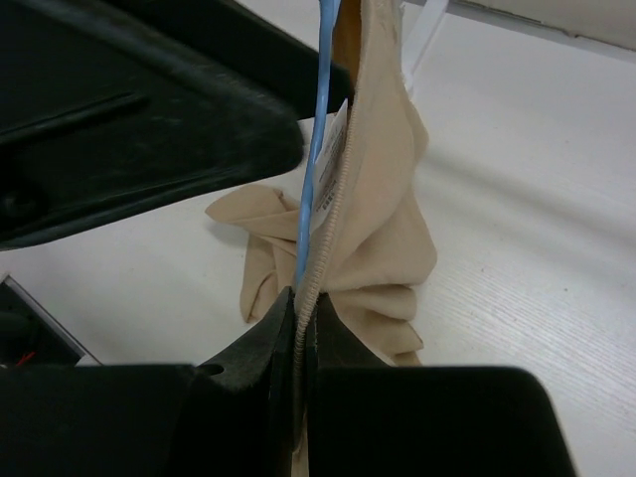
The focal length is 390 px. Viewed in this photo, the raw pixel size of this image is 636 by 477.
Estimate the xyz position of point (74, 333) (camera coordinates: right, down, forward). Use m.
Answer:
(-0.339, 0.127, 0.536)

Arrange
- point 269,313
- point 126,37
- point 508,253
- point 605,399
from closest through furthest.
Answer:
point 126,37, point 269,313, point 605,399, point 508,253

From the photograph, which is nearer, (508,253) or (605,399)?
(605,399)

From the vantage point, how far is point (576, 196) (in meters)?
0.460

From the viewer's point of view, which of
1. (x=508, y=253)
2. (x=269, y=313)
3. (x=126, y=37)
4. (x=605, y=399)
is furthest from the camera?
(x=508, y=253)

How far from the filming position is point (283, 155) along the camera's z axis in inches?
3.64

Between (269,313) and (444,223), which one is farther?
(444,223)

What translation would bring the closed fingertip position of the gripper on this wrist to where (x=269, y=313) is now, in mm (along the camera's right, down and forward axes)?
(-9, 1, -37)

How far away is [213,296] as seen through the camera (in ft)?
1.676

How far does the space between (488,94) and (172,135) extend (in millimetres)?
543

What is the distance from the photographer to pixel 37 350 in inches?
20.88

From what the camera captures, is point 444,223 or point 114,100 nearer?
point 114,100

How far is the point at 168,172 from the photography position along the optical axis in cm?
9.8

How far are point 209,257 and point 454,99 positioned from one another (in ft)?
1.319

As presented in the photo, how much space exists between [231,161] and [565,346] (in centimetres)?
43.8

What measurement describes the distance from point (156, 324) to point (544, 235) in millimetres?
493

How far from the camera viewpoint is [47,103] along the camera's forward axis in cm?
9.4

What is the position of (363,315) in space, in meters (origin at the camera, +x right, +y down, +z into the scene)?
(0.046, 0.079, 0.419)

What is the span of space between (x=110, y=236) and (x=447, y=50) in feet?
1.871

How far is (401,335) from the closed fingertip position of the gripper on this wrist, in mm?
297

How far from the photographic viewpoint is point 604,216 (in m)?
0.445

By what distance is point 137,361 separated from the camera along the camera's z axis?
19.72 inches

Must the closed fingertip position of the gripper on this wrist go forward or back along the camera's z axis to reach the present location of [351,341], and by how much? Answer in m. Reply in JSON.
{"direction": "back", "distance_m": 0.058}

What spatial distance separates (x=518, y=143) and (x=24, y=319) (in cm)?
69.2

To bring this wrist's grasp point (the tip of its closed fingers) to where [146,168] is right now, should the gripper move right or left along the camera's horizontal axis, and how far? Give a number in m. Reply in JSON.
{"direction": "left", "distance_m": 0.038}

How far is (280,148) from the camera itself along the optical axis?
92 millimetres

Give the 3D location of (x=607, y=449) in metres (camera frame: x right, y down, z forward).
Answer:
(0.274, 0.198, 0.369)
